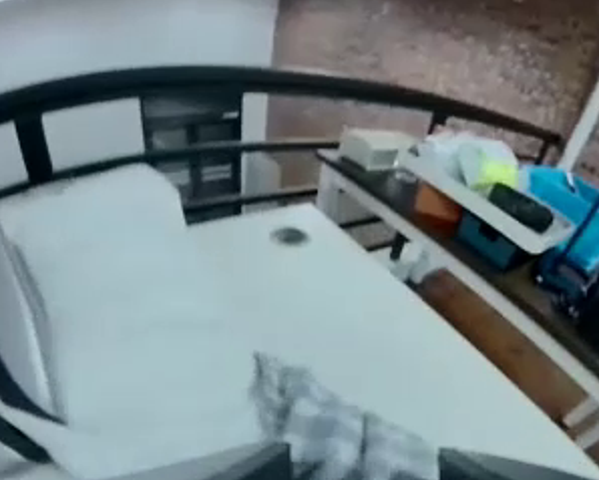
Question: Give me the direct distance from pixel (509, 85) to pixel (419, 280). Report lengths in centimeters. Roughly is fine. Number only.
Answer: 207

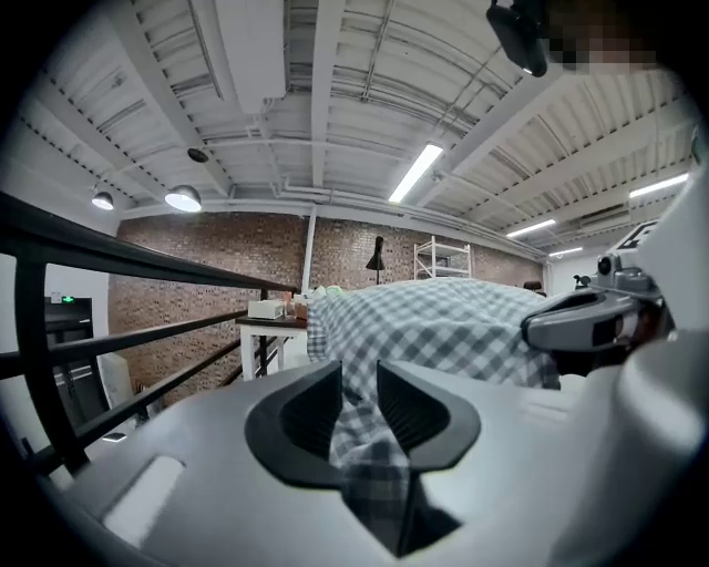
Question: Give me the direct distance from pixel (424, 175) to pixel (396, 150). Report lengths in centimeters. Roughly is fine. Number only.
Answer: 72

